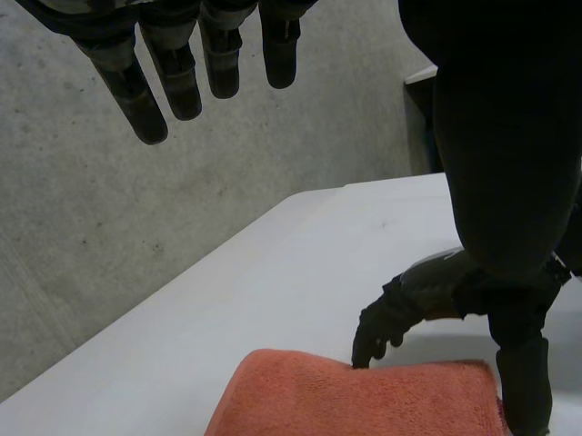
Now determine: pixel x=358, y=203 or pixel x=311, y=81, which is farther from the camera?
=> Pixel x=311, y=81, it's more distant.
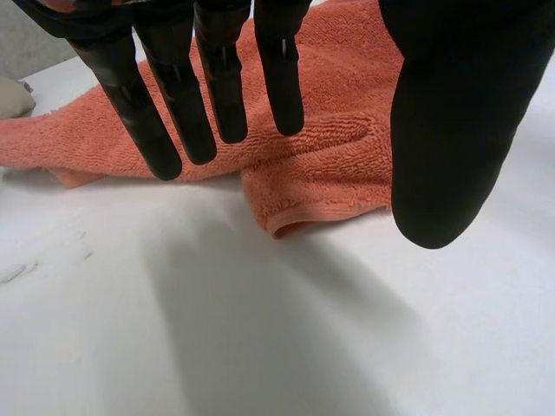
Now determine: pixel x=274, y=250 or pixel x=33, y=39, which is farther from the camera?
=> Pixel x=33, y=39, it's more distant.
